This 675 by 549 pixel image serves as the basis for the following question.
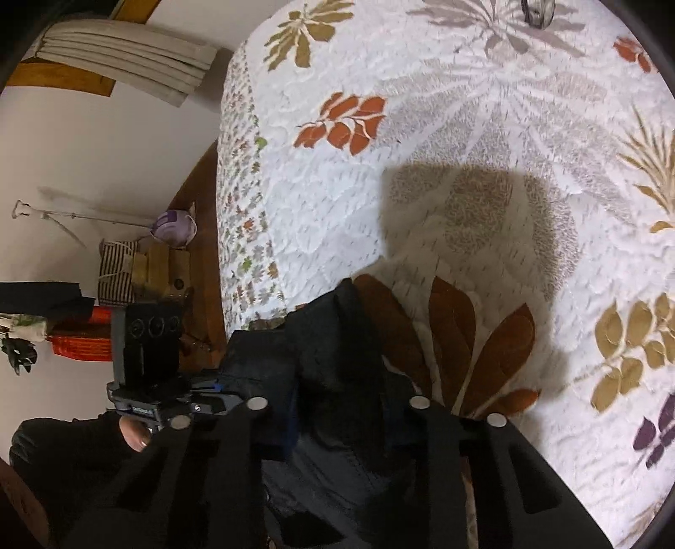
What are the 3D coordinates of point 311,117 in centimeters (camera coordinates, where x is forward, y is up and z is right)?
(17.5, 13.7, -2.1)

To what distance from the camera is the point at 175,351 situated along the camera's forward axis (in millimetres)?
240

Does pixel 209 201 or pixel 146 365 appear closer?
pixel 146 365

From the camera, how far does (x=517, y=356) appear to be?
0.104 metres

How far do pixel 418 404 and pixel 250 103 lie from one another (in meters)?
0.323

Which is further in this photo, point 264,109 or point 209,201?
point 209,201

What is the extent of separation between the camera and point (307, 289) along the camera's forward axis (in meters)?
0.172

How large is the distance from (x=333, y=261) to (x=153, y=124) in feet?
4.290

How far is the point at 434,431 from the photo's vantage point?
0.210 ft

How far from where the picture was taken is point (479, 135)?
0.109 meters

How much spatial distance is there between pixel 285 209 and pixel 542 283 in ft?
0.568

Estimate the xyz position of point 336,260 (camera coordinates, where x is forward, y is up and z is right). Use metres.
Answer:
(0.159, 0.017, 0.000)

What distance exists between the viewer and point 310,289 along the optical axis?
0.559 ft

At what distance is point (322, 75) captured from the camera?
0.171m

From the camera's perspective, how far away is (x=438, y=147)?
0.401 feet

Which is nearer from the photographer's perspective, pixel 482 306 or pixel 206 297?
pixel 482 306

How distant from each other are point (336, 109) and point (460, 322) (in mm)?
168
